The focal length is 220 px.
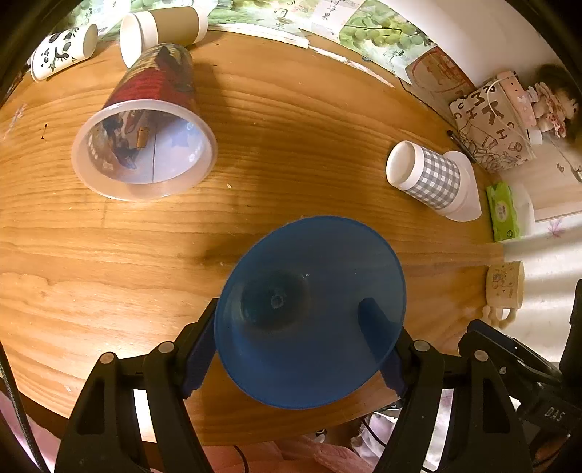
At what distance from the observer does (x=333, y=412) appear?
0.170m

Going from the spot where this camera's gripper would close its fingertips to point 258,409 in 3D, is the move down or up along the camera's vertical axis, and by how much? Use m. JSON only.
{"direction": "down", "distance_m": 0.104}

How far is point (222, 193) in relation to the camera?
6.32 inches

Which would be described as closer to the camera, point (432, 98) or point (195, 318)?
point (195, 318)

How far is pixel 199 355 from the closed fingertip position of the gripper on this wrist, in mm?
68

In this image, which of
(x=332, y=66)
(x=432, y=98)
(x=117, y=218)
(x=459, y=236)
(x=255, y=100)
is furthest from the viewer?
(x=432, y=98)

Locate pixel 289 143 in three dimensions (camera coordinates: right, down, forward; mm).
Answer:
(-2, -89, 187)

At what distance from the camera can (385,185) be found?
0.223 m

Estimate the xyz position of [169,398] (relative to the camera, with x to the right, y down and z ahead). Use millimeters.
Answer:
(-36, 45, 47)

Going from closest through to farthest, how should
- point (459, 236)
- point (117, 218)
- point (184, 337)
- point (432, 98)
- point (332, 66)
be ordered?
point (184, 337) < point (117, 218) < point (332, 66) < point (459, 236) < point (432, 98)

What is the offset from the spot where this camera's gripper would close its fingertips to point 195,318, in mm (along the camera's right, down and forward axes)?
(-68, 18, 12)

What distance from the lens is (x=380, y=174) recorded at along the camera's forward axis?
223mm

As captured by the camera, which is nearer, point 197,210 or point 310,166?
point 197,210

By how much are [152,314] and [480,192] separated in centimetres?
58.1

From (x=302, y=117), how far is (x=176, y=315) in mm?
206

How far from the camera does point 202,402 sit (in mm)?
133

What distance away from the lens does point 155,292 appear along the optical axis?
0.135m

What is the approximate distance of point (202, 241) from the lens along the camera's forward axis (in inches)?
5.96

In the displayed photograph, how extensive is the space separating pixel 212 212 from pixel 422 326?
0.257 m

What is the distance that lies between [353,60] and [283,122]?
207 mm

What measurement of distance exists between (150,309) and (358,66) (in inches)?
15.39

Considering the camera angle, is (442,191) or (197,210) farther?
(442,191)

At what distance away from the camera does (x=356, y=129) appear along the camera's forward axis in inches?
8.68

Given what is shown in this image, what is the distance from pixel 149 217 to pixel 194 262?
49 mm

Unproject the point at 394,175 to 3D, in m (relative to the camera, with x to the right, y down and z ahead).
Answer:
(0.108, -0.071, 0.210)

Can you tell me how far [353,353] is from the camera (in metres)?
0.087

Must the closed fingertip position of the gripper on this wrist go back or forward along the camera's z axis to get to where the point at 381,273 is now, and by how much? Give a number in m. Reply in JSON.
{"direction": "back", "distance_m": 0.044}
